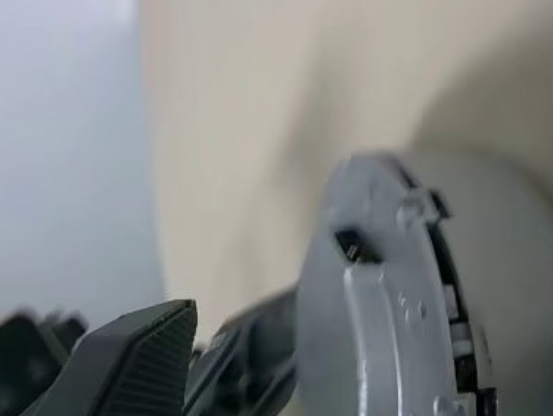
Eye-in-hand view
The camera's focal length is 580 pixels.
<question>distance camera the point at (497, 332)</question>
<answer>8.3 cm</answer>
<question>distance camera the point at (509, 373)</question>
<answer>8.2 cm</answer>
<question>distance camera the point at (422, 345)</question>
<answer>8.7 cm</answer>
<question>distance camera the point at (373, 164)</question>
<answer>10.3 cm</answer>
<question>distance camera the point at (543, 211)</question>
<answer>10.0 cm</answer>
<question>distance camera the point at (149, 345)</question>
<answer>7.8 cm</answer>
